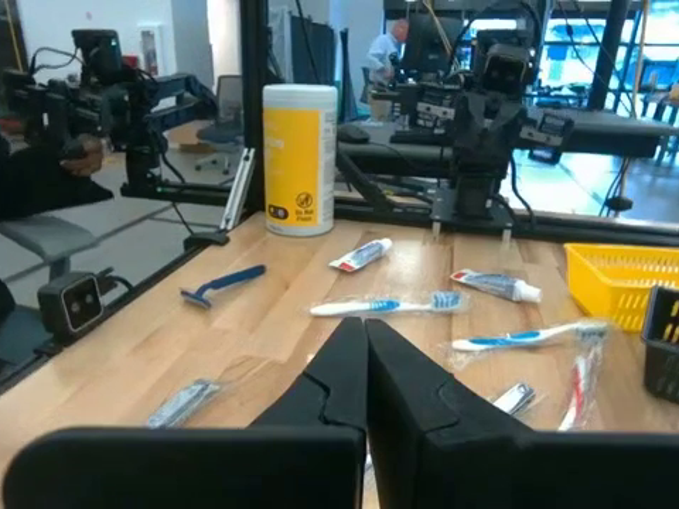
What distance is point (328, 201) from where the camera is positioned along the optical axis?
695 mm

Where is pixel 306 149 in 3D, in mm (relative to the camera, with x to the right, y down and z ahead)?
(-47, -147, 641)

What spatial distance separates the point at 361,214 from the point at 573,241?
0.33 m

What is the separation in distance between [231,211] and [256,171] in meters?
0.09

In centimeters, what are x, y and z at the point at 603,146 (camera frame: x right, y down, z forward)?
(57.9, -23.8, 102.2)

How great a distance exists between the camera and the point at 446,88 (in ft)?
1.85

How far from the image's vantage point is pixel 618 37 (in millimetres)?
1375

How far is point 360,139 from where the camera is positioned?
1100 mm

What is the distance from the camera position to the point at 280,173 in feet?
2.16

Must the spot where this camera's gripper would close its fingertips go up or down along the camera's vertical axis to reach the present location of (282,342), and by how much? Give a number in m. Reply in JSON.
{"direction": "down", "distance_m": 0.063}

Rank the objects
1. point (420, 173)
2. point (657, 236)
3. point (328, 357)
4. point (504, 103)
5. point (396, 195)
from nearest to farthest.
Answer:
1. point (328, 357)
2. point (504, 103)
3. point (657, 236)
4. point (396, 195)
5. point (420, 173)

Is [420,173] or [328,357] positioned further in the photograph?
[420,173]

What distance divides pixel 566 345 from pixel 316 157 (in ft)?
1.29

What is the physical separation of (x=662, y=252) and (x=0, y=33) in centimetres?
499.4

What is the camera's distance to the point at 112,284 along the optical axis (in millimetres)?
472

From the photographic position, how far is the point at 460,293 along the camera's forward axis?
1.745 feet

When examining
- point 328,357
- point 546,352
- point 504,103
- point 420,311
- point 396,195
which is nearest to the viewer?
point 328,357

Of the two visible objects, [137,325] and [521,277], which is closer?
[137,325]

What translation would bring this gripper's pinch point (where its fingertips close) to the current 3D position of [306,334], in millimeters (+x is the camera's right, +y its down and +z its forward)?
(-39, 58, 333)

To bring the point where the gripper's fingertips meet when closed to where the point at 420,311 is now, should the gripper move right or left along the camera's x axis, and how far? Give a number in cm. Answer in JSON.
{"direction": "right", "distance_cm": 7.9}

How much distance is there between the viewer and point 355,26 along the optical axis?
14.403 ft

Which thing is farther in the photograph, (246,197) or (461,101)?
(246,197)

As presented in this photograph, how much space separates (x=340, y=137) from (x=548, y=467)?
3.711ft

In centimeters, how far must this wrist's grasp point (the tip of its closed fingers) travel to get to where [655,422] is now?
34.9

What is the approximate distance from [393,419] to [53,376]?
384 millimetres

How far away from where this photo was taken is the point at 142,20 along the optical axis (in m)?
4.31

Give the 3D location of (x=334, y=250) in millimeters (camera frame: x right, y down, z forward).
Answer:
(-7, -5, 645)
